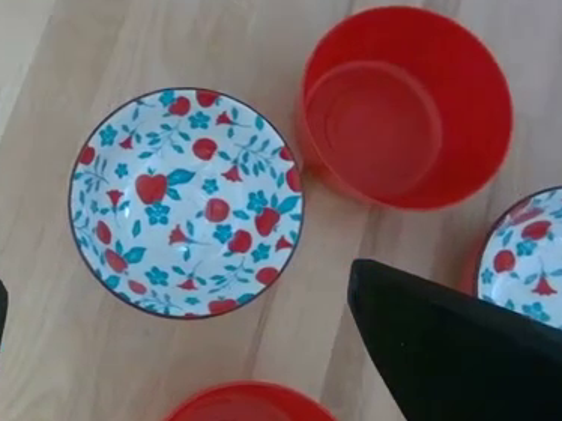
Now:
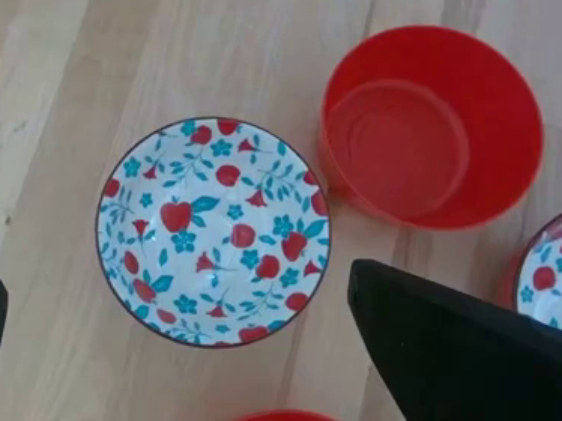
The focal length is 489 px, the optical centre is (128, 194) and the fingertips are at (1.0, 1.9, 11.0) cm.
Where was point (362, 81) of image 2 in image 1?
[343, 60]
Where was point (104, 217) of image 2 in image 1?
[78, 185]
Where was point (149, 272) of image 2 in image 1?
[122, 243]
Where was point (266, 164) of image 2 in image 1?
[243, 139]
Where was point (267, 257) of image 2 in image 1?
[240, 232]
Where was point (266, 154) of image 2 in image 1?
[244, 128]
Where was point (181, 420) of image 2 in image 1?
[147, 389]
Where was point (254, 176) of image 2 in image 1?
[231, 150]
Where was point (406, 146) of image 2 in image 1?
[382, 127]
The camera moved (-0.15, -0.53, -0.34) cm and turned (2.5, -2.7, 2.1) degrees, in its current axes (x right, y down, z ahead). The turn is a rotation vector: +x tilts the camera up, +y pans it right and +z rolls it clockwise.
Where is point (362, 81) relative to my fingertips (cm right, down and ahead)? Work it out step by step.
In image 1: (343, 60)
Lens distortion: small
Corrected for the turn = (343, 60) rotated by (-2.5, 2.7, -2.1) degrees = (364, 72)
Parallax in y = 72 - 81 = -9 px, too small to triangulate
Estimated depth ≈ 31.1 cm
Right of the camera = (x - centre x) * depth / focal length = (362 - 128) * 31.1 / 489 = 14.9 cm
Down from the camera = (y - centre y) * depth / focal length = (81 - 194) * 31.1 / 489 = -7.2 cm
From the fingertips = (right, down, depth) - fingertips = (14.9, -7.2, 31.1) - (1.0, 1.9, 11.0) = (13.9, -9.1, 20.1) cm
Between the fingers? no
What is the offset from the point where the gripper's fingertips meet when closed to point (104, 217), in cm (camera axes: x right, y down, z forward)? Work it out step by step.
In image 1: (78, 185)
Lens distortion: small
Corrected for the turn = (78, 185) rotated by (-2.5, 2.7, -2.1) degrees = (101, 208)
Parallax in y = 208 - 217 = -9 px, too small to triangulate
Estimated depth ≈ 25.4 cm
Right of the camera = (x - centre x) * depth / focal length = (104 - 128) * 25.4 / 489 = -1.2 cm
Down from the camera = (y - centre y) * depth / focal length = (217 - 194) * 25.4 / 489 = 1.2 cm
From the fingertips = (right, down, depth) - fingertips = (-1.2, 1.2, 25.4) - (1.0, 1.9, 11.0) = (-2.2, -0.7, 14.4) cm
Between the fingers? no
